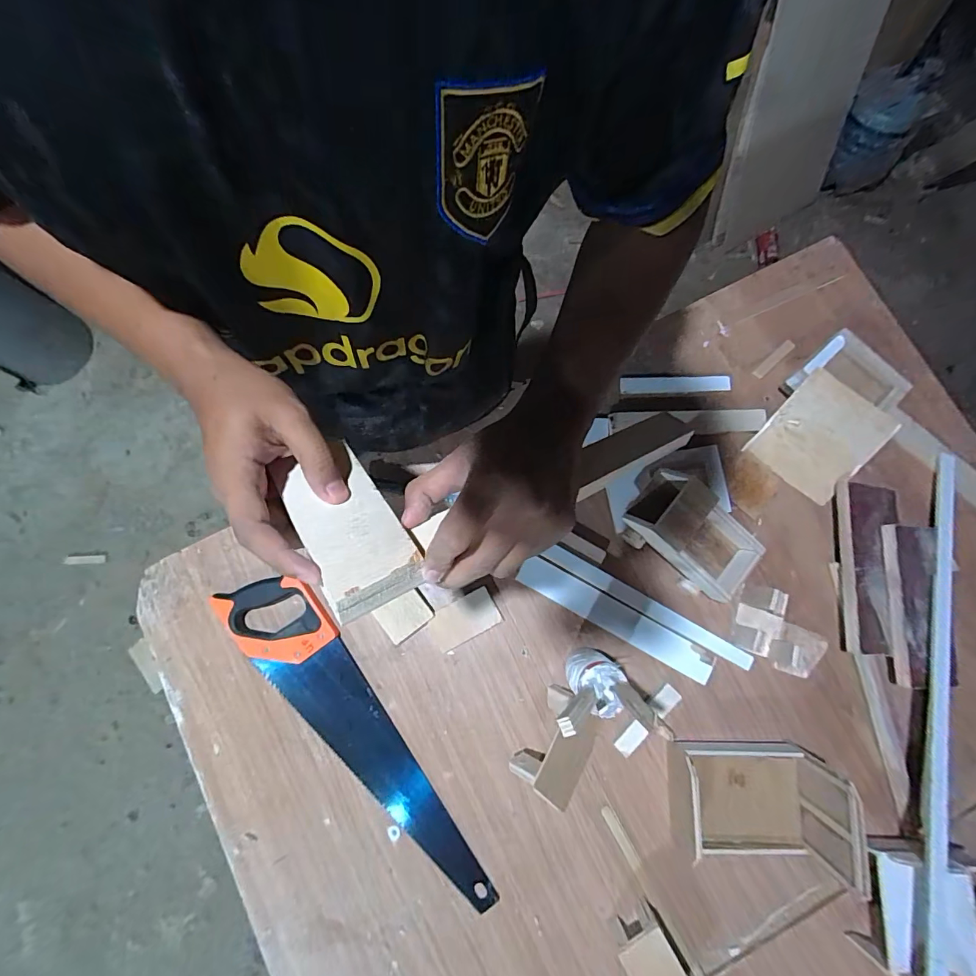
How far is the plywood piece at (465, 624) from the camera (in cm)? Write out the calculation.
Edges: (431, 638), (494, 602)
Actual span ≈ 10.2 cm
Span in pixels = sqrt((494 - 431)^2 + (638 - 602)^2) = 73 px
Focal length ≈ 450 px
Depth = focal length * actual span / span in pixels = 450 * 10.2 / 73 = 62.9 cm
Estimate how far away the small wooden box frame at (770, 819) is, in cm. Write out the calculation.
Edges: (668, 786), (866, 832)
Actual span ≈ 24.7 cm
Span in pixels = sqrt((866 - 668)^2 + (832 - 786)^2) = 203 px
Depth = focal length * actual span / span in pixels = 450 * 24.7 / 203 = 54.8 cm
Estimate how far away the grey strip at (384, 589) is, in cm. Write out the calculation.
Edges: (334, 613), (422, 570)
Actual span ≈ 5.7 cm
Span in pixels = sqrt((422 - 334)^2 + (613 - 570)^2) = 98 px
Depth = focal length * actual span / span in pixels = 450 * 5.7 / 98 = 26.2 cm
